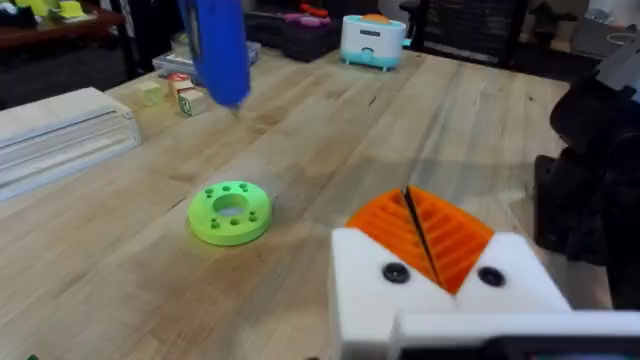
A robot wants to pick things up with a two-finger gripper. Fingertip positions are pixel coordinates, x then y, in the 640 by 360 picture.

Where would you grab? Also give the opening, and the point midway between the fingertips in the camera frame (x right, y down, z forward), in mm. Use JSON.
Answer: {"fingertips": [[210, 257], [231, 213]], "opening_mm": 64, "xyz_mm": [-100, 52, 379]}

